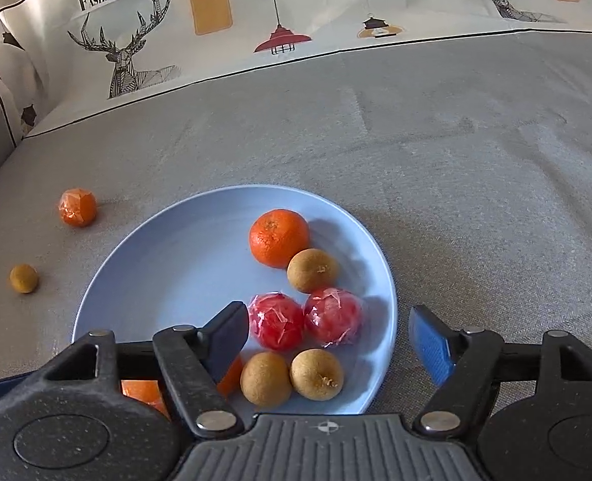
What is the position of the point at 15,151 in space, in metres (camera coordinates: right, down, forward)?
(-0.440, -0.129, 0.459)

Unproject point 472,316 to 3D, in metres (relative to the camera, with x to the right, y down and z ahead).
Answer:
(0.098, 0.044, 0.195)

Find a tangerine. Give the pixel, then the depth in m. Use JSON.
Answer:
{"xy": [278, 244], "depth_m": 0.225}

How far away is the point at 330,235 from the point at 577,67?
15.93 inches

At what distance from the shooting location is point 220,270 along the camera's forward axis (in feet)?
0.81

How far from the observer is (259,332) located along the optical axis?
0.19 m

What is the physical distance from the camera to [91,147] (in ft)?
1.35

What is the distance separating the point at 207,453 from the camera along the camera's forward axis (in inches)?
2.02

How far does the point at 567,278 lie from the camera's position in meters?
0.19

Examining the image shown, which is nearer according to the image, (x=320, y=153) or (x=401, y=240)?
(x=401, y=240)

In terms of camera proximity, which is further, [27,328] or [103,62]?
[103,62]

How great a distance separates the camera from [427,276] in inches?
8.65

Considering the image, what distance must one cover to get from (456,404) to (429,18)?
0.55 metres

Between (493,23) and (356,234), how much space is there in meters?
0.45

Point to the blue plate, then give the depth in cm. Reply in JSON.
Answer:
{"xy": [170, 267], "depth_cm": 25.5}

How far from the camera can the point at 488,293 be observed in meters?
0.20

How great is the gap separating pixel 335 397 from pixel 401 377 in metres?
0.04

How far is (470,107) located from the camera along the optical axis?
319mm
